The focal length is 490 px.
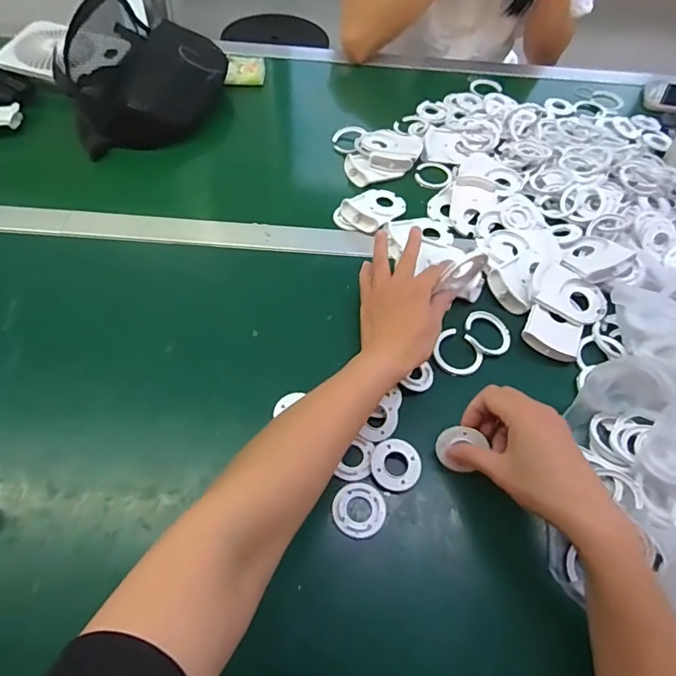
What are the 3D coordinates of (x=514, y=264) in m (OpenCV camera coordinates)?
(0.200, -0.084, 0.555)

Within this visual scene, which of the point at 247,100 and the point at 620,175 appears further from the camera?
the point at 247,100

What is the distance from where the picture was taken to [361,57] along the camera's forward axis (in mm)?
807

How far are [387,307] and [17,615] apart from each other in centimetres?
37.5

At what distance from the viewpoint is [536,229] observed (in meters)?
0.603

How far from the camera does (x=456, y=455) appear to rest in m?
0.422

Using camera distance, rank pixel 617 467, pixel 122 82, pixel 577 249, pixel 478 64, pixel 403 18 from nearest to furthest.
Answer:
pixel 617 467 < pixel 577 249 < pixel 122 82 < pixel 403 18 < pixel 478 64

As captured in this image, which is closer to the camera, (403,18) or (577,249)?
(577,249)

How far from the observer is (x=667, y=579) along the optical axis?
37.2 centimetres

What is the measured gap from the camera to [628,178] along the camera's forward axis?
0.624 m

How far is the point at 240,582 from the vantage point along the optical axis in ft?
0.878

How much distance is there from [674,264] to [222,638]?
58.0cm

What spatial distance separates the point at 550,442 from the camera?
0.354 m

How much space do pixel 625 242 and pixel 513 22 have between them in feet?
1.915

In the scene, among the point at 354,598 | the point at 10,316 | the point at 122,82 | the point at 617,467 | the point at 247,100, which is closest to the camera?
the point at 354,598

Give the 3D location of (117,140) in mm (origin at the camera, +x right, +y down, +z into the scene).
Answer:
(-296, -266, 659)

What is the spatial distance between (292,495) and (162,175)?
600mm

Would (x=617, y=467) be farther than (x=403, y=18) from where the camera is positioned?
No

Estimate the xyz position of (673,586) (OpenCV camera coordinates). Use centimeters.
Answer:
(25.3, 18.7, 36.8)

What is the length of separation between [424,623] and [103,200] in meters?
0.689

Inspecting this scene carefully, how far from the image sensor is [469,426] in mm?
424

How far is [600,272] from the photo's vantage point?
0.530 meters

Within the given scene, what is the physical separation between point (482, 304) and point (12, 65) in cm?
75.9
